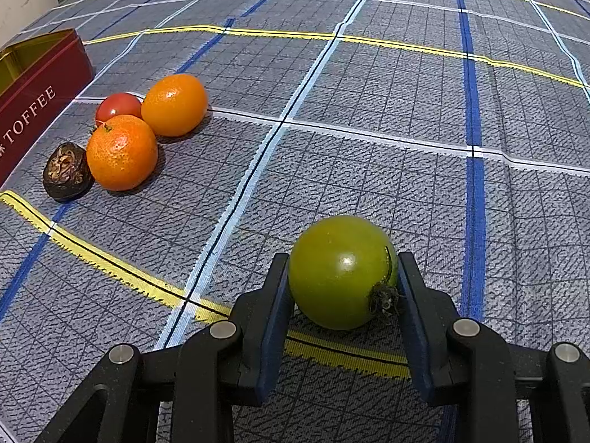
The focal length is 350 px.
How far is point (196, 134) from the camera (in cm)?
18.3
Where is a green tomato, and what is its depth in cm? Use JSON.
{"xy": [342, 271], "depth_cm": 9.2}
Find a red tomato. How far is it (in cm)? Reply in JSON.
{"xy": [117, 106], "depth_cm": 16.7}
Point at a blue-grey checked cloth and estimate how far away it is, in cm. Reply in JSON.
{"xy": [457, 131], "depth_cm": 18.0}
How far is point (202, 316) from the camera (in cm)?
11.4
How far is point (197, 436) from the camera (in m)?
0.043
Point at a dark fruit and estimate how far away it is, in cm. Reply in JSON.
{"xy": [66, 171], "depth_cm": 14.4}
